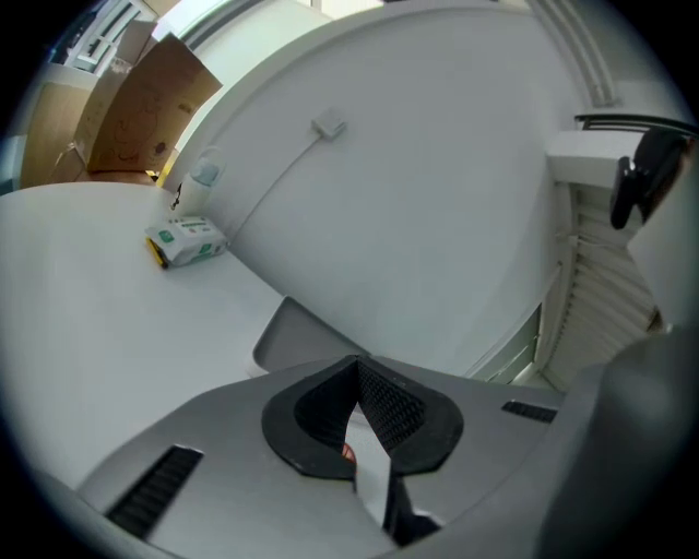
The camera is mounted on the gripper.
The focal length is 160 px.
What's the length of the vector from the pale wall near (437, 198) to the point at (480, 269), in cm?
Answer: ~47.7 cm
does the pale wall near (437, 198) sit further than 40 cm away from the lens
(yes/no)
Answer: Yes
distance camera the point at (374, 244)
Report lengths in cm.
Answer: ~61.1 cm
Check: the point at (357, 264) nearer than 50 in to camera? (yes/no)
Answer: Yes
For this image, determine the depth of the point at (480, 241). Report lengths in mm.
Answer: ~686 mm
